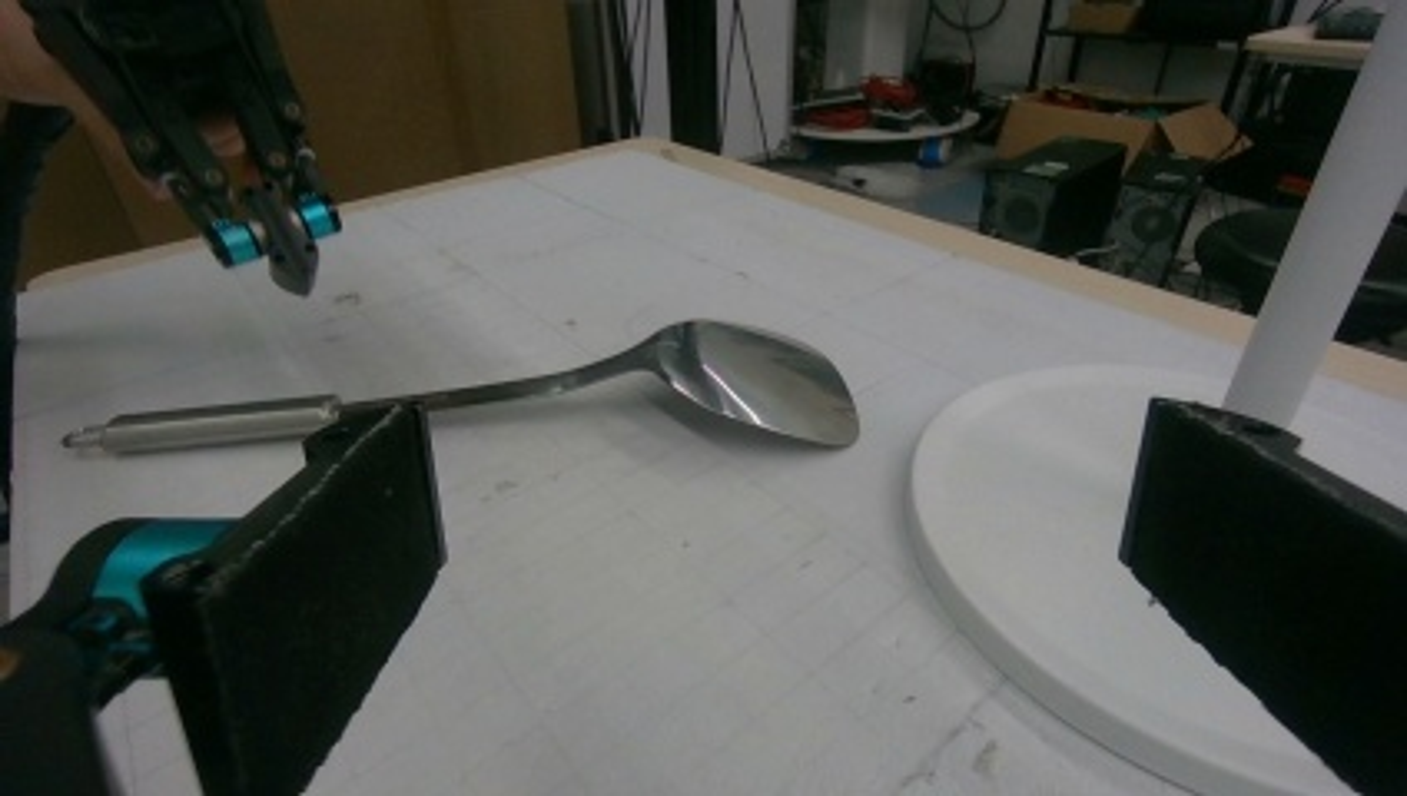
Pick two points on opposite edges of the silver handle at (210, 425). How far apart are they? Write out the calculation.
Physical size ≈ 12.9 cm
Endpoints: (64, 440), (341, 412)
Apparent size = √((341 - 64)² + (440 - 412)²) = 278 px
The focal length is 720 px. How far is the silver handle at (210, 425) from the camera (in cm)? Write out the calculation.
Distance from the camera = focal length · physical size / apparent size = 720 · 12.9 / 278 = 33.4 cm
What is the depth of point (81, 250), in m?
1.38
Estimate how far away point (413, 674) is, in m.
0.22
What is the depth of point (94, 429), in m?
0.34
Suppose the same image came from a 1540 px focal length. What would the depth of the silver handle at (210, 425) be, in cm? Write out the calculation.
Distance from the camera = focal length · physical size / apparent size = 1540 · 12.9 / 278 = 71.5 cm
